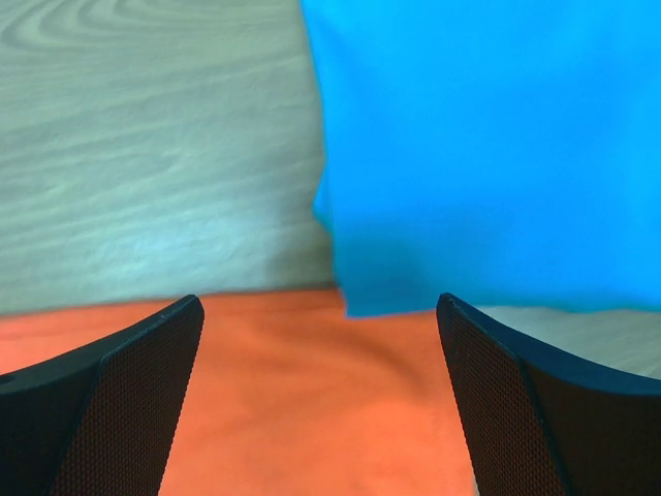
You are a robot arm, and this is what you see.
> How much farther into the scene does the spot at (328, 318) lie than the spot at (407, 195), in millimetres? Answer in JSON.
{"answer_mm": 41}
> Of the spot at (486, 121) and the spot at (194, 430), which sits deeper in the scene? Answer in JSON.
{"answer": "spot at (194, 430)"}
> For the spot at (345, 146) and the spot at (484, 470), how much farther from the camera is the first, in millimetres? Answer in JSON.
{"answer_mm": 65}
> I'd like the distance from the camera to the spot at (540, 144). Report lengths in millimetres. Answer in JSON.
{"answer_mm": 165}
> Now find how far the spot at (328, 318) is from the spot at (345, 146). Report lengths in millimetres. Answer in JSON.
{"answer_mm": 89}
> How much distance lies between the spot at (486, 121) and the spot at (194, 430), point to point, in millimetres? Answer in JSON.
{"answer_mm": 214}
